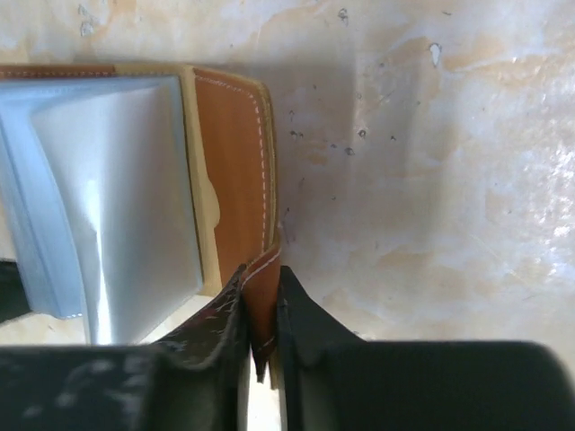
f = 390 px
how far to the brown cover at pixel (243, 180) from the fingertips
Report lengths in inches. About 1.4 inches.
How far across, left or right, is the silvery top sleeve at pixel (119, 193) from the jaws in inches? Roughly 2.0 inches left for the silvery top sleeve at pixel (119, 193).
remaining end effector advance to the silvery top sleeve at pixel (119, 193) in inches? The silvery top sleeve at pixel (119, 193): 0.5 inches.
